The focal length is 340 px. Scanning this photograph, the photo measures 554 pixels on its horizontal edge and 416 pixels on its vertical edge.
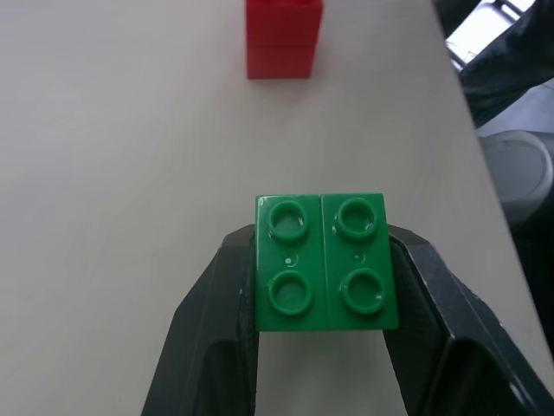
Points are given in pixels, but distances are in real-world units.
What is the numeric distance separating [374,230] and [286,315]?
0.093ft

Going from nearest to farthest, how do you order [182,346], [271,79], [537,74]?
1. [182,346]
2. [271,79]
3. [537,74]

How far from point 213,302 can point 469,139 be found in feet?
0.52

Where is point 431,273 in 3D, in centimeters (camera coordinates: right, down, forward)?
(3.2, 1.3, 7.0)

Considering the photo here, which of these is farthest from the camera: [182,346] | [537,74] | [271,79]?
[537,74]

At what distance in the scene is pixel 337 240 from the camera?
3.23 inches

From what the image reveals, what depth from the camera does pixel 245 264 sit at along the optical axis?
0.07m

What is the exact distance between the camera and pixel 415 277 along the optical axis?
72 millimetres

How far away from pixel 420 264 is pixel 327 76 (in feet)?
0.44

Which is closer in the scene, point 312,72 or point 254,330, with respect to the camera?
point 254,330

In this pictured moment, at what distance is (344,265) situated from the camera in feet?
0.26

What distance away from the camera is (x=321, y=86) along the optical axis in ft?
0.58

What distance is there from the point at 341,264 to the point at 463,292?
0.03 metres

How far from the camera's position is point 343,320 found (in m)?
0.07

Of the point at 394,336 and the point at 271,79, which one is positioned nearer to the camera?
the point at 394,336

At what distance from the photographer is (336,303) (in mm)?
77

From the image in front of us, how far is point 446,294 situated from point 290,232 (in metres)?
0.04

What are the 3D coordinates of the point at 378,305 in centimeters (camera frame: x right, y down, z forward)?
(2.2, 2.1, 7.4)

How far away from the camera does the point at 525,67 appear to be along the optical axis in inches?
33.16

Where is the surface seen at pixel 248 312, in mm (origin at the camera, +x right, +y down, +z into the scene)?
(-6, 21, 69)

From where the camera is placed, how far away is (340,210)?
0.08 meters

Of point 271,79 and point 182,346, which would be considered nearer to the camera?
point 182,346
